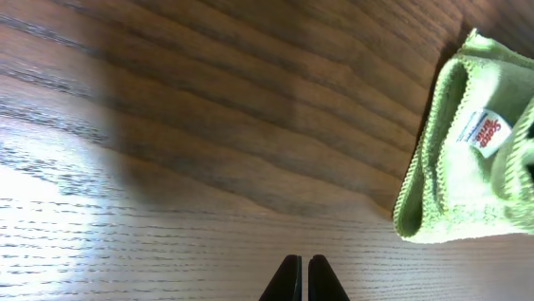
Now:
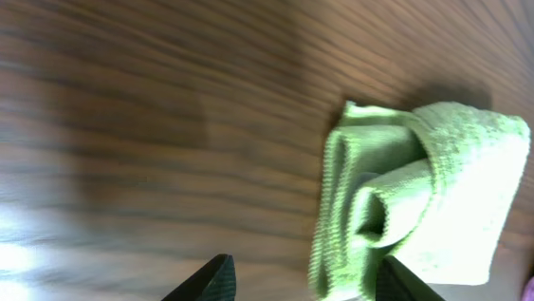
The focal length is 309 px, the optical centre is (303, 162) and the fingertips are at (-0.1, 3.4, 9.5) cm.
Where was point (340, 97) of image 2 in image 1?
[459, 25]
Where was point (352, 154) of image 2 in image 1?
[470, 84]
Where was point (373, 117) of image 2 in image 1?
[491, 52]
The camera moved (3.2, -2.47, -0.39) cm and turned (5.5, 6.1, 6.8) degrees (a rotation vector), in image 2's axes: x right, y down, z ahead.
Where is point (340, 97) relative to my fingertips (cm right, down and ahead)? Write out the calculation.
In image 1: (459, 25)
Lens distortion: small
With the camera's turn undone = (459, 25) rotated by (-5.5, -6.1, -6.8) degrees = (401, 50)
Shift in x = 401 - 340 = 61 px
Pixels from centre = 401 - 303 = 98 px
Depth = (focal length · move right - pixels from centre · move ahead) / shift = (309 · 3.2 - 98 · (-0.39)) / 61 = (988.8 - (-38.22)) / 61 = 1027.02 / 61 = 16.8 cm
Right of the camera = (x - centre x) · depth / focal length = (340 - 303) · 16.8 / 309 = 2.0 cm
Down from the camera = (y - centre y) · depth / focal length = (97 - 162) · 16.8 / 309 = -3.5 cm
From the fingertips = (right, down, depth) - fingertips = (2.0, -3.5, 16.8) - (-0.1, 3.4, 9.5) = (2.1, -6.9, 7.3) cm
Between the fingers? no
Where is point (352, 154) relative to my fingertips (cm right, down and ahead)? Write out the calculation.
In image 1: (470, 84)
Lens distortion: small
With the camera's turn undone = (470, 84) rotated by (-5.5, -6.1, -6.8) degrees = (419, 102)
Shift in x = 419 - 352 = 67 px
Pixels from centre = 419 - 303 = 116 px
Depth = (focal length · move right - pixels from centre · move ahead) / shift = (309 · 3.2 - 116 · (-0.39)) / 67 = (988.8 - (-45.24)) / 67 = 1034.04 / 67 = 15.4 cm
Right of the camera = (x - centre x) · depth / focal length = (352 - 303) · 15.4 / 309 = 2.4 cm
Down from the camera = (y - centre y) · depth / focal length = (154 - 162) · 15.4 / 309 = -0.4 cm
From the fingertips = (right, down, depth) - fingertips = (2.4, -0.4, 15.4) - (-0.1, 3.4, 9.5) = (2.5, -3.8, 5.9) cm
Between the fingers? no
